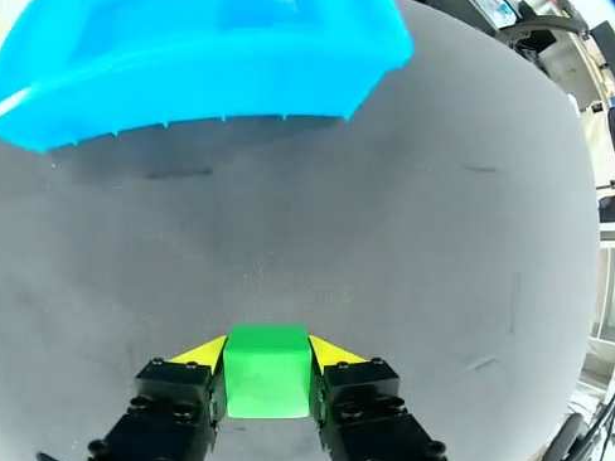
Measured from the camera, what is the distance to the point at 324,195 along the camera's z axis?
145mm

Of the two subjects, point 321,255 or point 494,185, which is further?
point 494,185

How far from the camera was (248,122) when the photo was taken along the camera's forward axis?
0.139 m

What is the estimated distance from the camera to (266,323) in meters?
0.137

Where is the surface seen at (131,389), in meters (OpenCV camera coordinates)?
(-0.109, 0.101, 0.118)

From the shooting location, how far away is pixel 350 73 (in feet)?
0.322

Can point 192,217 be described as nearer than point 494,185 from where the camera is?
Yes

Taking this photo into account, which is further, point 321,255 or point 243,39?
point 321,255

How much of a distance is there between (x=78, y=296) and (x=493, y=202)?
296mm

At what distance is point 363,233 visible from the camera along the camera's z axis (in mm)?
148

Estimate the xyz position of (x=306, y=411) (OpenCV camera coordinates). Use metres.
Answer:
(0.002, 0.071, 0.088)

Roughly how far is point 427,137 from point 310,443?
220 mm

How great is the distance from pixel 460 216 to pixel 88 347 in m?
0.261

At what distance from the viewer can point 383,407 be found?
6.5 centimetres

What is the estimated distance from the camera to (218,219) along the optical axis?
134 mm

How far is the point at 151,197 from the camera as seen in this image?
5.02 inches

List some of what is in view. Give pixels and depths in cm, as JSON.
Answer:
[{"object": "blue box", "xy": [180, 107], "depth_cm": 11.5}, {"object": "green cube", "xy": [267, 377], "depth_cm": 8.7}]

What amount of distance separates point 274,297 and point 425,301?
0.312 ft
